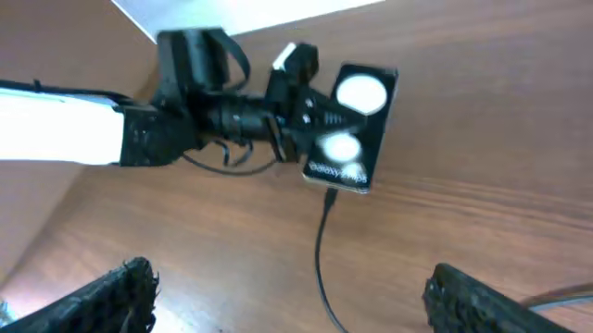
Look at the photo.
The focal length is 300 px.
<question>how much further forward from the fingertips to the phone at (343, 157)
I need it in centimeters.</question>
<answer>21.5</answer>
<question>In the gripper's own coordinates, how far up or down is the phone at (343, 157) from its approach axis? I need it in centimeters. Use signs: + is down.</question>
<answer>5.1</answer>
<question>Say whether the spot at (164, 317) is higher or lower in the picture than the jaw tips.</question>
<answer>lower</answer>
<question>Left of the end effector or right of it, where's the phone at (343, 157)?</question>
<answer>right</answer>
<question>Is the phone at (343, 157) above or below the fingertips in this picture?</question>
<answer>above</answer>
